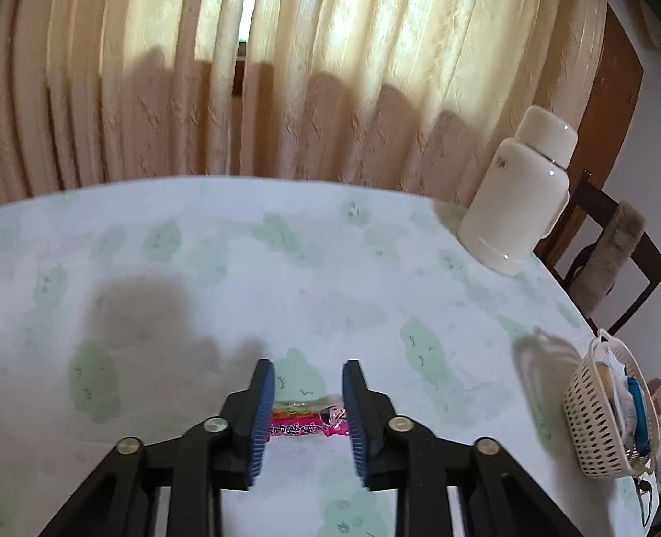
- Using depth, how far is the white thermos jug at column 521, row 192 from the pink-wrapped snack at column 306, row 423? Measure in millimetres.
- Approx. 371 mm
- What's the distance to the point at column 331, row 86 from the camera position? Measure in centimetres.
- Approx. 72 cm
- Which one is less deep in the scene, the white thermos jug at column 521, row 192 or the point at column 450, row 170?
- The white thermos jug at column 521, row 192
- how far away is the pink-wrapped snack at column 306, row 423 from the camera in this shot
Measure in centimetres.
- Approx. 16 cm
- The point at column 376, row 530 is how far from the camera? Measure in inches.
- Approx. 5 in
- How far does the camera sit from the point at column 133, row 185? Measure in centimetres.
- Approx. 28 cm
